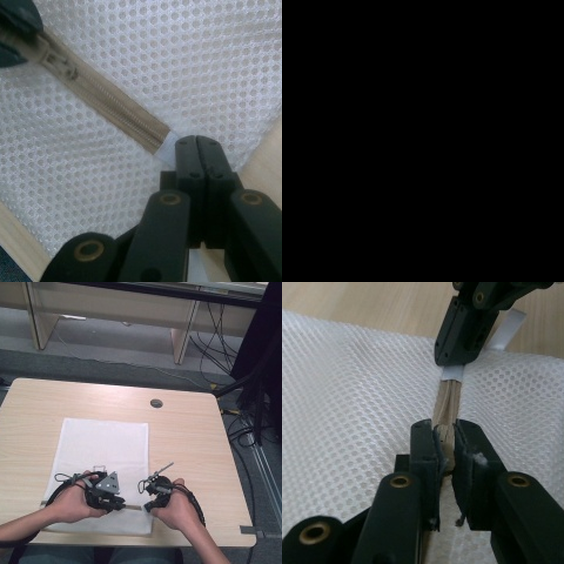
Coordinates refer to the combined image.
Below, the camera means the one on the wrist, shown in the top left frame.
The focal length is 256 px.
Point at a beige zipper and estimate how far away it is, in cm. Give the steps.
Location: (101, 99)
Opposite edges: (82, 100), (101, 75)
Size in pixels = sqrt((101 - 82)**2 + (100 - 75)**2) = 31 px
Actual size ~ 1.4 cm
Depth = focal length * actual size / size in pixels = 256 * 1.4 / 31 = 11.6 cm
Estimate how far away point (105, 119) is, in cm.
10.8
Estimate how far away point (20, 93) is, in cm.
11.1
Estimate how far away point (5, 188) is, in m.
0.117
